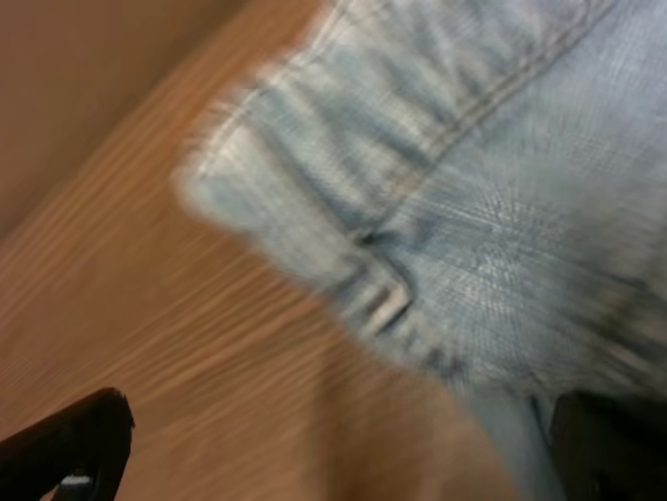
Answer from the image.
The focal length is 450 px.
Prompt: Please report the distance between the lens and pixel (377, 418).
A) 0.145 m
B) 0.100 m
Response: A

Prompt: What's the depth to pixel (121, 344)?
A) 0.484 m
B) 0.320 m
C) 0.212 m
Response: C

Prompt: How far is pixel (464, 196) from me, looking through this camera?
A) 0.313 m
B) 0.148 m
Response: B

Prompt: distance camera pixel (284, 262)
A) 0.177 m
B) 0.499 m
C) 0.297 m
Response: A

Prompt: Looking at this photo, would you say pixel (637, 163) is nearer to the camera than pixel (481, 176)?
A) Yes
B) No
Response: A

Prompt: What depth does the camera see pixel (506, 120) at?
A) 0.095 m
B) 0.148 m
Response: B

